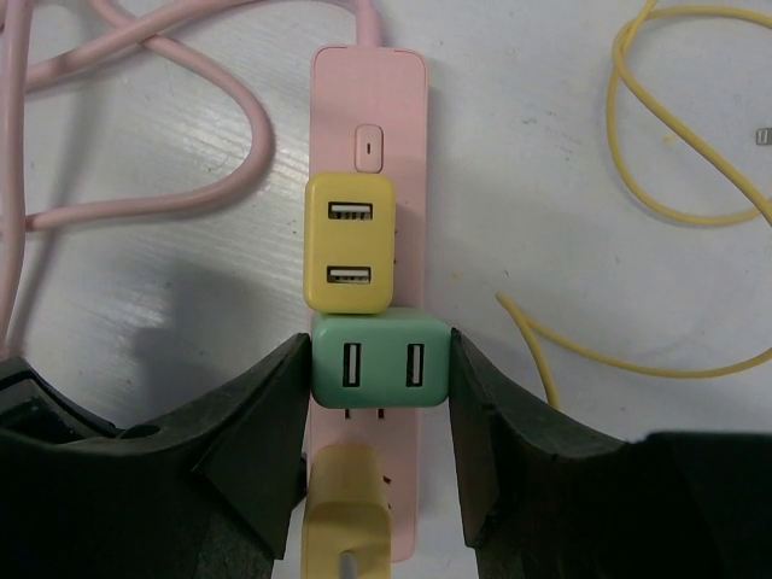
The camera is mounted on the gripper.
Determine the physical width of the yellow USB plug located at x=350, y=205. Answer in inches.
Around 1.0 in

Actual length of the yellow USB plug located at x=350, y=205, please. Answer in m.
Around 0.038 m

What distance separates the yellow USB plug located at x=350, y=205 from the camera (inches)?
Around 5.1 in

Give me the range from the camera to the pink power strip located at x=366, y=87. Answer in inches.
Around 6.7 in

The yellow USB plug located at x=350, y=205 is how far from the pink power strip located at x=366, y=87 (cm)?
Around 6.4 cm

